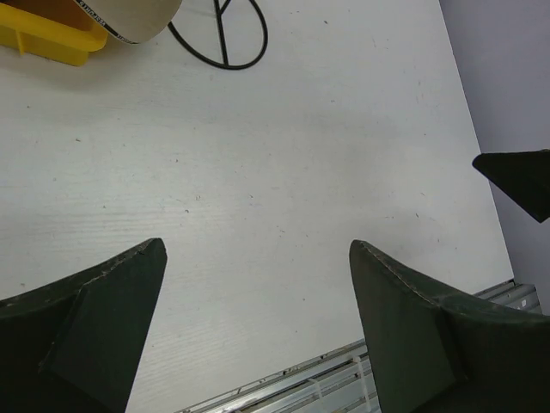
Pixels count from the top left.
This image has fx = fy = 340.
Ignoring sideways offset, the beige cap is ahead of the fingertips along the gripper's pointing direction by 0.226m.
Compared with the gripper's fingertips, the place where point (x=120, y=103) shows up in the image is higher.
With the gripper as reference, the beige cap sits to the left.
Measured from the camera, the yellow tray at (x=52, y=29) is 0.267m away.
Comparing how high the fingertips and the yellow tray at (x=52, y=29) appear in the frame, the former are lower.
